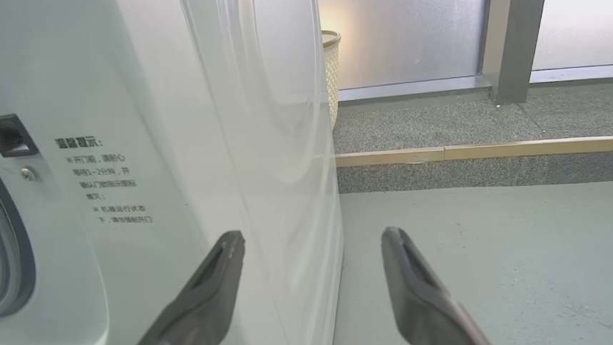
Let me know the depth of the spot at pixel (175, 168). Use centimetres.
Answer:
around 16 centimeters
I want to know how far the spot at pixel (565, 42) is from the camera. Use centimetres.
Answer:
around 96 centimeters
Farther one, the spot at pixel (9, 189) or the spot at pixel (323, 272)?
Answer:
the spot at pixel (323, 272)
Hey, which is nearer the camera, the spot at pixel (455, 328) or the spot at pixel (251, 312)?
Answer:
the spot at pixel (455, 328)
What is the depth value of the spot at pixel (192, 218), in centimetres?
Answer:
around 17 centimeters
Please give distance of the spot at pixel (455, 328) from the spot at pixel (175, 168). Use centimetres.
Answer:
around 13 centimeters
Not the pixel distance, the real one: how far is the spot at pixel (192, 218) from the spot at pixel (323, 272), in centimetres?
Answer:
around 37 centimeters
